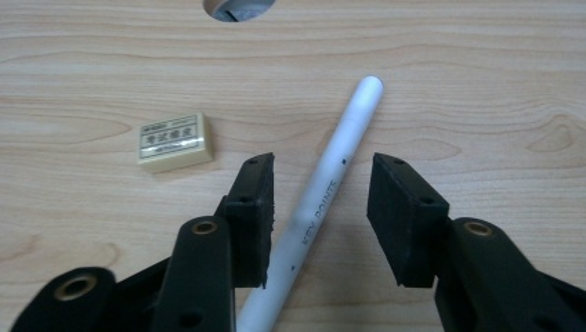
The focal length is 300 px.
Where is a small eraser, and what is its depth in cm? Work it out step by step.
Pixel: (176, 147)
Endpoints: (139, 150), (210, 135)
Size in the image = sqrt((210 - 139)**2 + (150 - 135)**2) = 73 px
Real size ~ 3.3 cm
Distance from the camera = focal length * real size / size in the image = 300 * 3.3 / 73 = 13.6 cm
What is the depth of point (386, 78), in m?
0.155
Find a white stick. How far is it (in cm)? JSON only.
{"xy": [259, 313], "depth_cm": 10.5}
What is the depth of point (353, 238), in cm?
12.3
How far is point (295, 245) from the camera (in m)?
0.113
